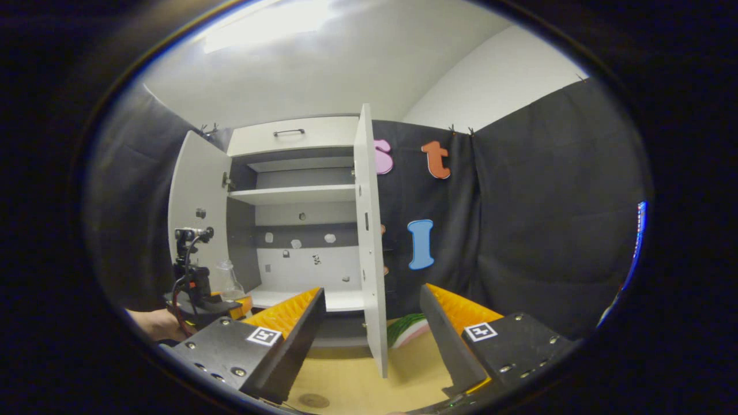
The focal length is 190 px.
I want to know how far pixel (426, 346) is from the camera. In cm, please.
about 58.3cm
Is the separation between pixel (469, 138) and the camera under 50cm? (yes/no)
no
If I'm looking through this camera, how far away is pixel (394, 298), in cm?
about 91.7cm
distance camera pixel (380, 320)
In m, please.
about 0.299m
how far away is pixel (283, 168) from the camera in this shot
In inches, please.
about 30.0in
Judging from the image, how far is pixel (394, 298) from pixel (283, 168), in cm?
about 95.0cm
